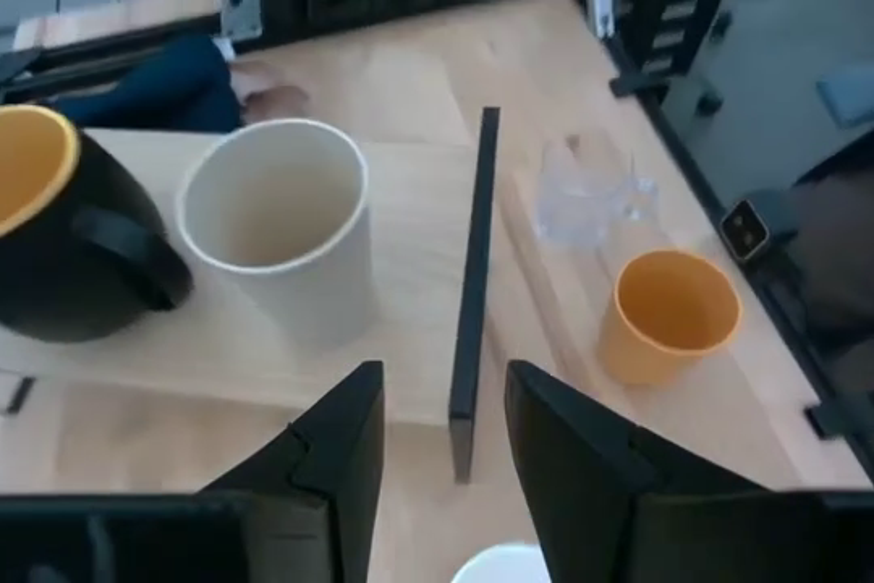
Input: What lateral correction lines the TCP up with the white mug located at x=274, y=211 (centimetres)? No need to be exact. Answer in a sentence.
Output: The TCP must translate sideways to align with the white mug located at x=274, y=211, by 7 centimetres left.
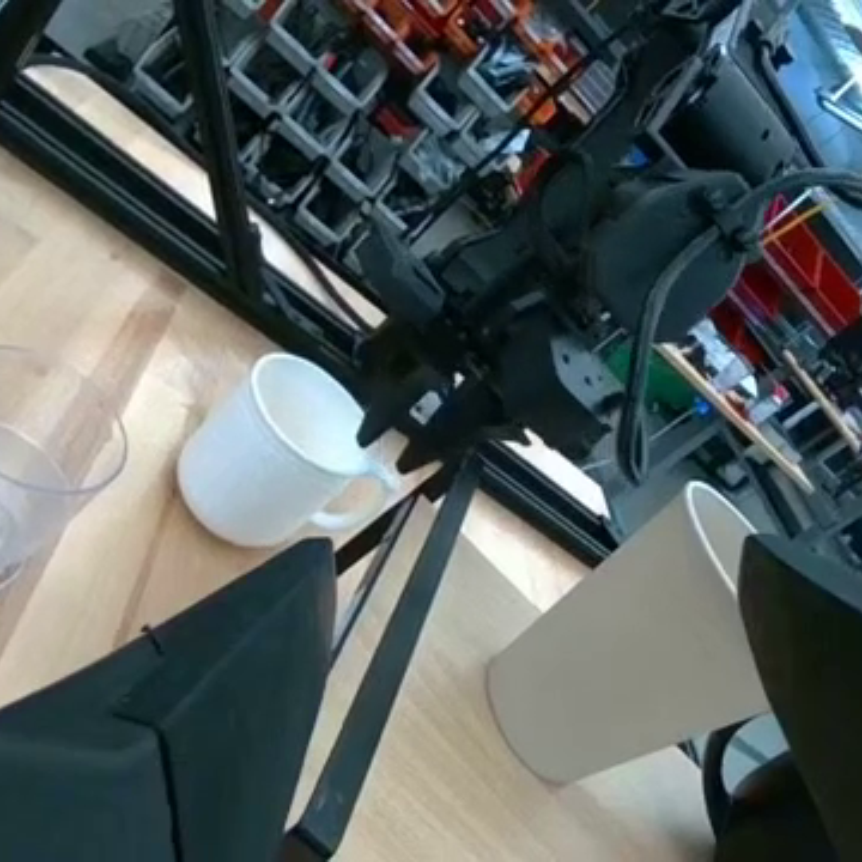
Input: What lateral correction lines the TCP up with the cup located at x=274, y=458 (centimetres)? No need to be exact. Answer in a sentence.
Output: The TCP must translate sideways to align with the cup located at x=274, y=458, by 11 centimetres left.
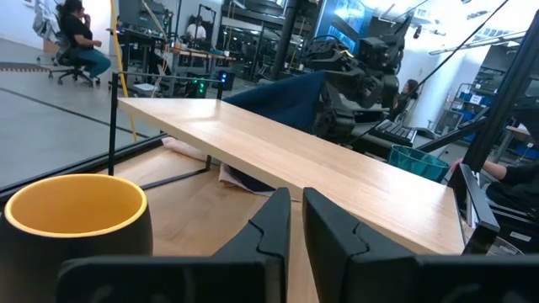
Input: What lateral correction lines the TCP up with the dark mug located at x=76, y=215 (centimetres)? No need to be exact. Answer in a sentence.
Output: The TCP must translate sideways to align with the dark mug located at x=76, y=215, by 18 centimetres left.
